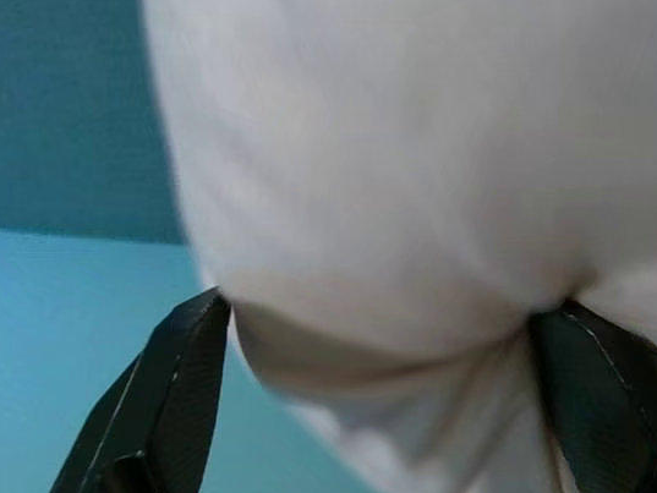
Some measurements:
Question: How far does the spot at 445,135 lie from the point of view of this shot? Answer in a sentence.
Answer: The estimated depth of the spot at 445,135 from the camera is 6.9 cm.

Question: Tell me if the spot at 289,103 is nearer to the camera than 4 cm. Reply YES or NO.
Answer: NO

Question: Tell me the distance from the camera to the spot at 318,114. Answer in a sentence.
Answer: The scene depth at the spot at 318,114 is 7.3 cm.

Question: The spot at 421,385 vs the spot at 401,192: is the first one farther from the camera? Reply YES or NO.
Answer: YES

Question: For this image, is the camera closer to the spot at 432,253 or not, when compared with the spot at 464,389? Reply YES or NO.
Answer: YES

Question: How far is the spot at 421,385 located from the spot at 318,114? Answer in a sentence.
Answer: From the spot at 421,385 to the spot at 318,114 it is 6.0 cm.

